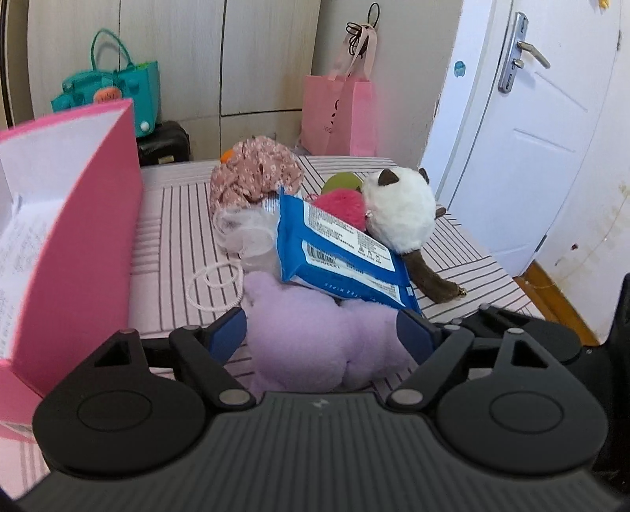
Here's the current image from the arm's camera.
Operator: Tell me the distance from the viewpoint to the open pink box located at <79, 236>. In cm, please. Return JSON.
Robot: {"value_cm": 11.0}
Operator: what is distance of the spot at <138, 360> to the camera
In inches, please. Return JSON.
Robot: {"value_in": 2.7}
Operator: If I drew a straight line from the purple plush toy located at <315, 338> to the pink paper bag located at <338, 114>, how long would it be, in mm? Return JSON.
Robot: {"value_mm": 733}
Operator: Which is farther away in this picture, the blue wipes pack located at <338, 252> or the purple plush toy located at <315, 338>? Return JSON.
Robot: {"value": "blue wipes pack"}
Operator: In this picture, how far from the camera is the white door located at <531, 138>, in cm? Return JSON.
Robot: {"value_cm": 66.1}
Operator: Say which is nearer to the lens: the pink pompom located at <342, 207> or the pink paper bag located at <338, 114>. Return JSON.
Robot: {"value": "pink pompom"}
